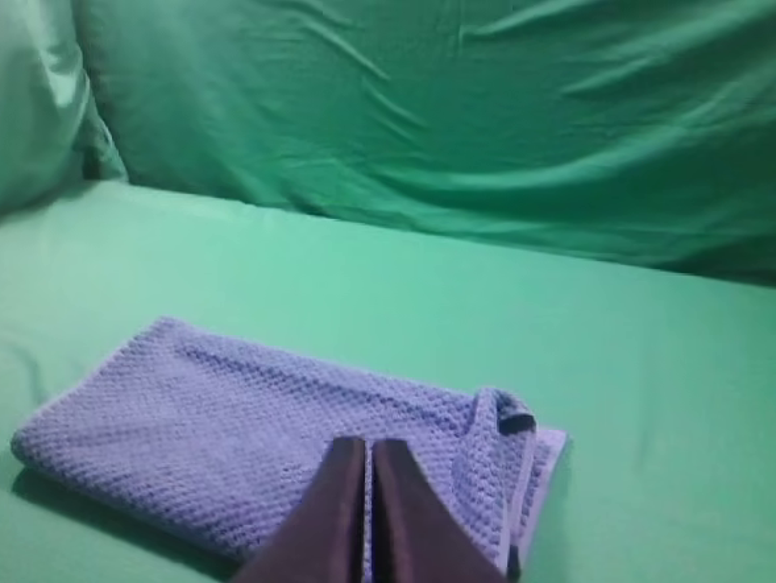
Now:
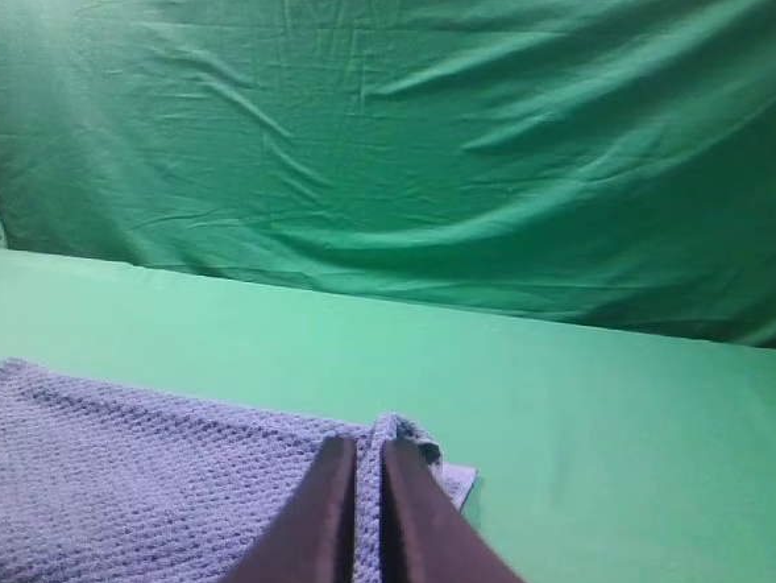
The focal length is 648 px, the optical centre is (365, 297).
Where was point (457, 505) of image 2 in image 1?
[549, 470]
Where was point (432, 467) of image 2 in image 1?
[527, 433]
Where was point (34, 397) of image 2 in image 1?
[187, 355]
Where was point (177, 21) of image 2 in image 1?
out of view
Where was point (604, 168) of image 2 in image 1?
[711, 114]
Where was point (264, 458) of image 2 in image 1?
[382, 422]
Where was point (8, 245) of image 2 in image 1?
[130, 181]
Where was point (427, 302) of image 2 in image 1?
[521, 242]
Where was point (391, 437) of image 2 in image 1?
[492, 412]
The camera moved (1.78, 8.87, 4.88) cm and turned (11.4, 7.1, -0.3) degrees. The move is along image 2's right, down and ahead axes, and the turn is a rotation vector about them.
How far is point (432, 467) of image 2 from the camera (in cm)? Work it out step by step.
Same point in image 1: (527, 433)
Lens distortion: small
Corrected for the turn = (527, 433) rotated by (-11.4, -7.1, 0.3) degrees = (450, 571)
Parallax in y = 571 − 467 = 104 px
Pixels from centre = 571 − 297 = 274 px
Depth = (focal length × move down − pixels from centre × move ahead) ÷ parallax = (648 × 8.87 − 274 × 4.88) ÷ 104 = (5747.76 − 1337.12) ÷ 104 = 4410.64 ÷ 104 = 42.4 cm
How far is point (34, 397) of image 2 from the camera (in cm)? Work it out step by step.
Same point in image 1: (187, 355)
Lens distortion: small
Corrected for the turn = (187, 355) rotated by (-11.4, -7.1, 0.3) degrees = (87, 494)
Parallax in y = 494 − 397 = 97 px
Pixels from centre = 494 − 297 = 197 px
Depth = (focal length × move down − pixels from centre × move ahead) ÷ parallax = (648 × 8.87 − 197 × 4.88) ÷ 97 = (5747.76 − 961.36) ÷ 97 = 4786.4 ÷ 97 = 49.3 cm
